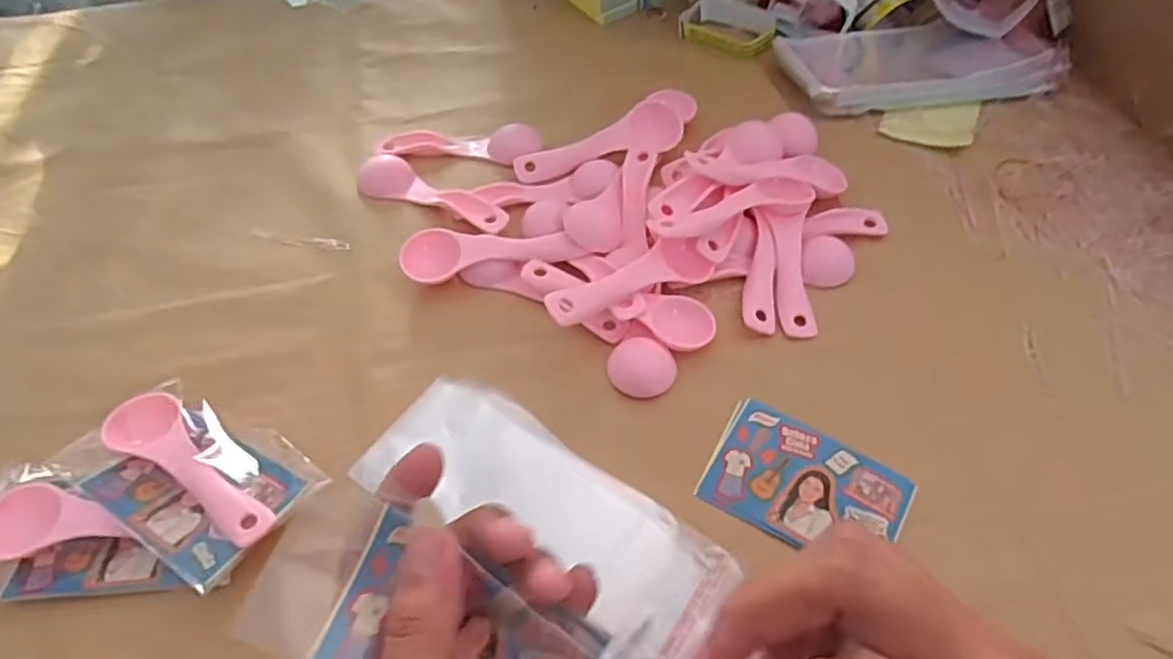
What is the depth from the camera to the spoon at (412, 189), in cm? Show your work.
Opposite edges: (359, 169), (508, 215)
Actual size across the line of sight ≈ 10.0 cm
Size in pixels = sqrt((508 - 359)^2 + (215 - 169)^2) = 156 px
Focal length ≈ 710 px
Distance = focal length * actual size / size in pixels = 710 * 10.0 / 156 = 45.5 cm
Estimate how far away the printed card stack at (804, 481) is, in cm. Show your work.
Opposite edges: (717, 445), (899, 535)
Actual size across the line of sight ≈ 9.8 cm
Size in pixels = sqrt((899 - 717)^2 + (535 - 445)^2) = 203 px
Distance = focal length * actual size / size in pixels = 710 * 9.8 / 203 = 34.3 cm
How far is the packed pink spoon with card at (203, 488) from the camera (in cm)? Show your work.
Opposite edges: (116, 406), (264, 535)
Actual size across the line of sight ≈ 9.5 cm
Size in pixels = sqrt((264 - 116)^2 + (535 - 406)^2) = 196 px
Distance = focal length * actual size / size in pixels = 710 * 9.5 / 196 = 34.4 cm
